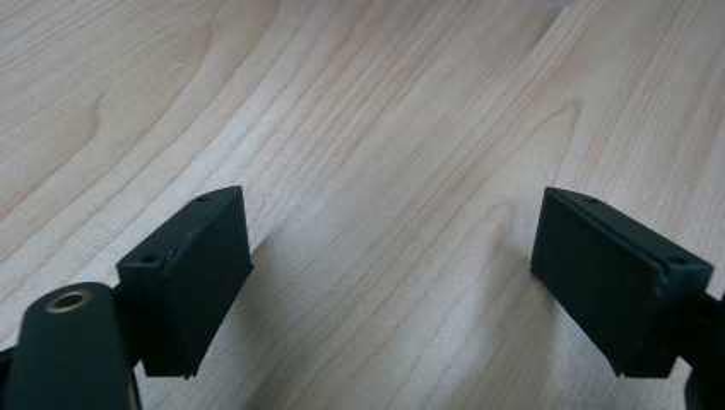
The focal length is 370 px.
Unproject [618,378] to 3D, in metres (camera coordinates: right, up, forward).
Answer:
(0.063, -0.043, 0.090)

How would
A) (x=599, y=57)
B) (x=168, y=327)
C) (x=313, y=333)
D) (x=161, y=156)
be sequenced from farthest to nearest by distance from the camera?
1. (x=599, y=57)
2. (x=161, y=156)
3. (x=313, y=333)
4. (x=168, y=327)

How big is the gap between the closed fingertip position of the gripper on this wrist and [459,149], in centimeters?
3.4

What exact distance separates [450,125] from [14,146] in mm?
142

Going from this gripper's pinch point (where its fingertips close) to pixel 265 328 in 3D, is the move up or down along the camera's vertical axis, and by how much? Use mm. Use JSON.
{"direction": "down", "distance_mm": 24}

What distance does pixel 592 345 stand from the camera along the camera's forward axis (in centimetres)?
9.4

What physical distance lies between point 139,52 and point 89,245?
77 millimetres

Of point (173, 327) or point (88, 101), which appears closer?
point (173, 327)

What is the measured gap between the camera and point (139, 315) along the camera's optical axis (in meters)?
0.064

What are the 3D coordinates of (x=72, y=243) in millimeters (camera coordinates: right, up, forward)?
(-83, -11, 105)

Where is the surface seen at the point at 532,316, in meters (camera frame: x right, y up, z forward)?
(0.045, -0.029, 0.097)

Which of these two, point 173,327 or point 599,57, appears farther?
point 599,57

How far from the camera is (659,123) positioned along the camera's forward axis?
0.409ft

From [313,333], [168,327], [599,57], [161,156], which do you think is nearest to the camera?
[168,327]

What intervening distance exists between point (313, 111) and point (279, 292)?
61 millimetres

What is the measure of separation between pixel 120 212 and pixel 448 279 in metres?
0.097

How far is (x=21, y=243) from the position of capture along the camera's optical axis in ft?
0.343

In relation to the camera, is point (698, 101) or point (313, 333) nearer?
point (313, 333)

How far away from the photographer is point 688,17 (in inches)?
5.81

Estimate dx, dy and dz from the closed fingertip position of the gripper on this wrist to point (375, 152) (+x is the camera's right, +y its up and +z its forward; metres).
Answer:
(-0.005, 0.024, 0.005)

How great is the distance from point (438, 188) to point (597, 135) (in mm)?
58

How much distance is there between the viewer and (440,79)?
13.3 centimetres

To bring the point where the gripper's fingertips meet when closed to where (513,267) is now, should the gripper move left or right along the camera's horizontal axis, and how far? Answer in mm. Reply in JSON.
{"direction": "right", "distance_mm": 32}

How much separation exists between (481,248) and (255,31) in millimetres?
115

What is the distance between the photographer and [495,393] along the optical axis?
0.291ft

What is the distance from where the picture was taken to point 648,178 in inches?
4.54

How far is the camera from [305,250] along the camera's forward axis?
0.104 m
